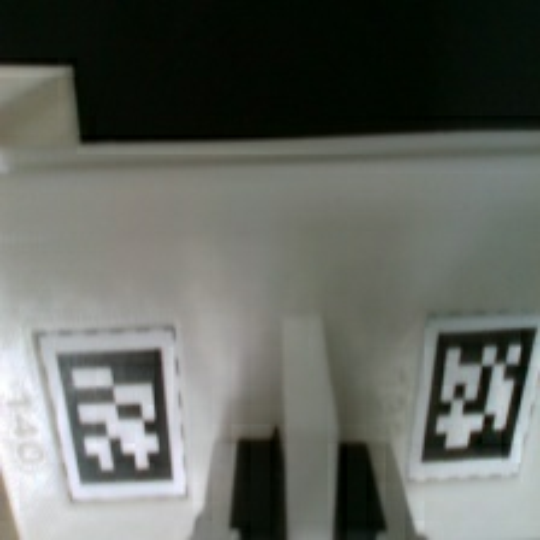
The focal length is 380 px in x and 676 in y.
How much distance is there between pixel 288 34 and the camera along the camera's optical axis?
0.117m

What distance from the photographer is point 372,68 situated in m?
0.121

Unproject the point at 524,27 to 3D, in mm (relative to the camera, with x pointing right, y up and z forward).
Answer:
(79, 42, 120)

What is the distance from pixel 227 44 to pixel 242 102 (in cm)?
1.1

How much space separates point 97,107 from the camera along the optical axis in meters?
0.119

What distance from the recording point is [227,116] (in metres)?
0.122

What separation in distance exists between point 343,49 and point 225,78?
0.037 m

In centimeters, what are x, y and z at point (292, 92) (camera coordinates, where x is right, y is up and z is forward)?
(0.6, 3.1, 12.1)

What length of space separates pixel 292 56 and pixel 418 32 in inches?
1.54

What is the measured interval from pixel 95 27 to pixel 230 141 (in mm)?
44

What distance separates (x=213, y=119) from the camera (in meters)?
0.122

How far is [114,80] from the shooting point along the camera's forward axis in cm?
11.7

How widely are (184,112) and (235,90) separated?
0.054ft

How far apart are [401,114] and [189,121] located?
0.069 meters

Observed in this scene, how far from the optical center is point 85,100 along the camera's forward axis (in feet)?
0.387

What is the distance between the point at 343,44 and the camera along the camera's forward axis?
0.389ft

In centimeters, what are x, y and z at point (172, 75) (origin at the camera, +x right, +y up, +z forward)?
(-3.1, 3.3, 11.8)

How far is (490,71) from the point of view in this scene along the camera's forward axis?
12.3 centimetres
